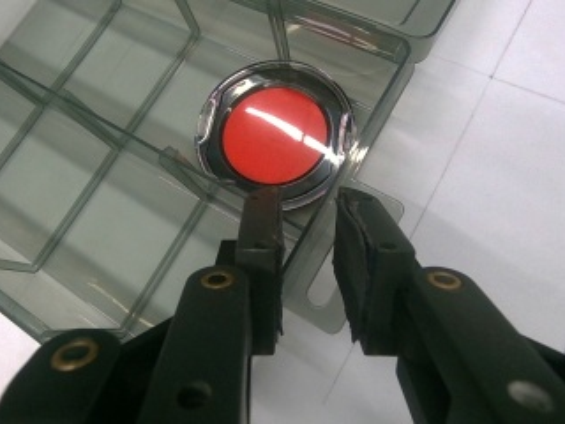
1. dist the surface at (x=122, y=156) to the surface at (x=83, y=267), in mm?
49 millimeters
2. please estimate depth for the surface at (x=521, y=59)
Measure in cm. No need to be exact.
15 centimeters
